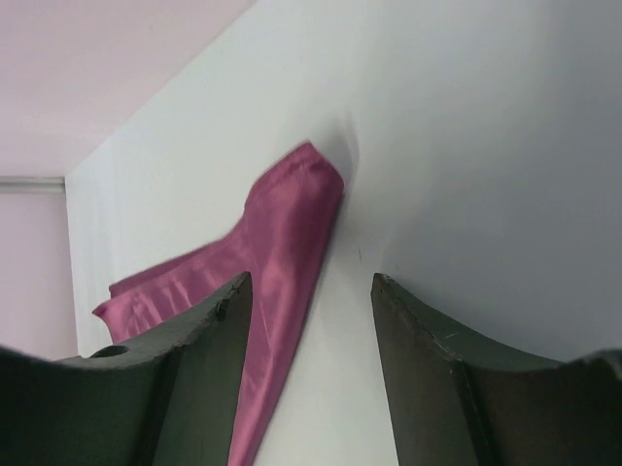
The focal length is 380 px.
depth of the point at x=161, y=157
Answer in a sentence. It's roughly 33.1 cm from the lens.
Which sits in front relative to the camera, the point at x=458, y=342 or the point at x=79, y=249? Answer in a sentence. The point at x=458, y=342 is nearer the lens.
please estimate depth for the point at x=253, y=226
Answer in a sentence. Its depth is about 18.7 cm.
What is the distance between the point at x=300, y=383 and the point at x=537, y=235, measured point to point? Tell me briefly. Best guess: 13.5 cm.
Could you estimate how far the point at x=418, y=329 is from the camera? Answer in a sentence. I'd say 8.9 cm.
